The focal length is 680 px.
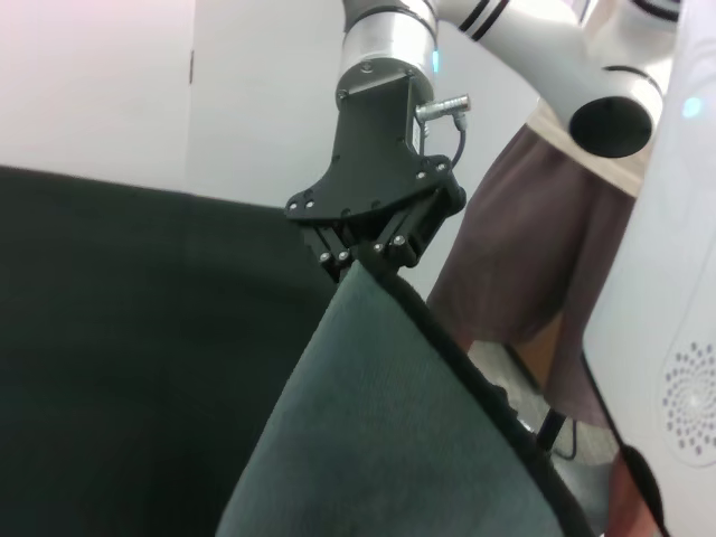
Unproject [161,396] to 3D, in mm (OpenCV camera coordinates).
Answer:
(-158, 104, 571)

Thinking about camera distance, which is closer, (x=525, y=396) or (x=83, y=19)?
(x=83, y=19)

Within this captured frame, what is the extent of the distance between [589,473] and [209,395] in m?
1.027

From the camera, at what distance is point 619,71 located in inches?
23.83

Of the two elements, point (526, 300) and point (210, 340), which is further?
point (526, 300)

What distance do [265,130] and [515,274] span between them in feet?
1.279

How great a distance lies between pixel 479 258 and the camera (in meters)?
0.970

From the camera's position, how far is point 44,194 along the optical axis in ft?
2.624

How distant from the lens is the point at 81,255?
28.13 inches

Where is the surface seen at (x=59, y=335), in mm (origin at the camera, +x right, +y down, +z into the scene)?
(-258, 55, 608)

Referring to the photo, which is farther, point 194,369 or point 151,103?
point 151,103

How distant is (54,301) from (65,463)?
0.647 ft

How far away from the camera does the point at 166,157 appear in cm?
85.3

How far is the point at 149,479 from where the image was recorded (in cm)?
50.1

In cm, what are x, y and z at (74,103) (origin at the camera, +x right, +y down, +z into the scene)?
(-31.9, -19.6, 79.4)

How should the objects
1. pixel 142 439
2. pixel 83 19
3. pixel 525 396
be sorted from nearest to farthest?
pixel 142 439 → pixel 83 19 → pixel 525 396

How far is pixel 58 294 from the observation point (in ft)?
2.145

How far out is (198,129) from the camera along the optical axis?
83.8 centimetres

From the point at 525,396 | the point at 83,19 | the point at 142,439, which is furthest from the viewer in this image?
the point at 525,396

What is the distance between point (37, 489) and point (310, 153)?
0.536 meters

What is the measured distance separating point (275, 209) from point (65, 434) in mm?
435

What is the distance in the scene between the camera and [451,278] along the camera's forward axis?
102.0cm

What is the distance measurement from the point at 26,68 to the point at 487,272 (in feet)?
2.069
